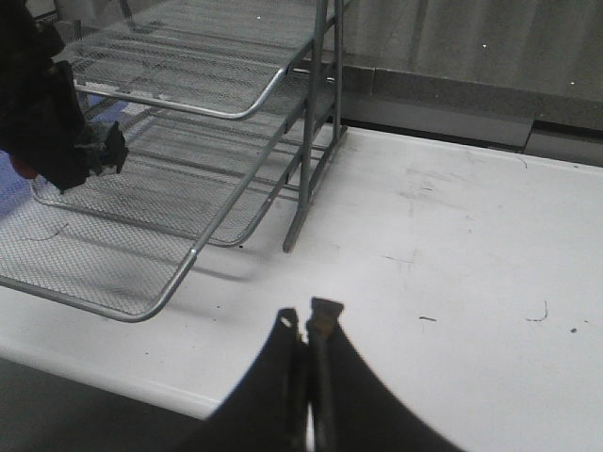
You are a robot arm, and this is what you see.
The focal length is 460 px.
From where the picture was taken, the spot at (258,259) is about 0.476 metres away.
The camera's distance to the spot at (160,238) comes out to 0.494 metres.
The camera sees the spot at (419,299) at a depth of 0.441 metres.
